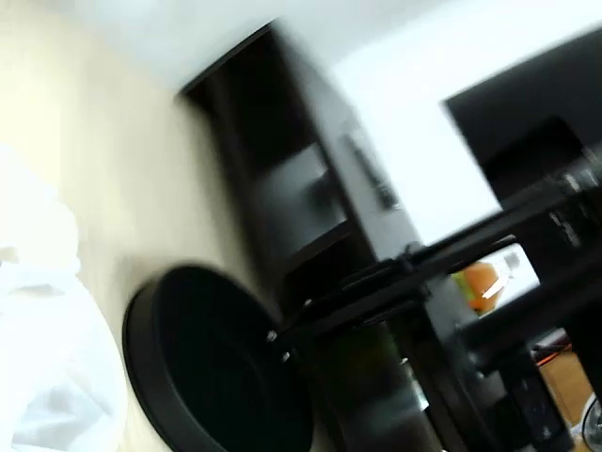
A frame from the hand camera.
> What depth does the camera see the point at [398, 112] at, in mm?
Around 645 millimetres
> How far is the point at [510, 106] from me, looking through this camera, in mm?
Around 627 millimetres
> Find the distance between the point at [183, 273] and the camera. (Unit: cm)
Around 35.6 centimetres
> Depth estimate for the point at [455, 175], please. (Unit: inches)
Around 24.7 inches
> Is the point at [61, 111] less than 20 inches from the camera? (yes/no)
Yes
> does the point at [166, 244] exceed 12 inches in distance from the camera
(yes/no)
Yes
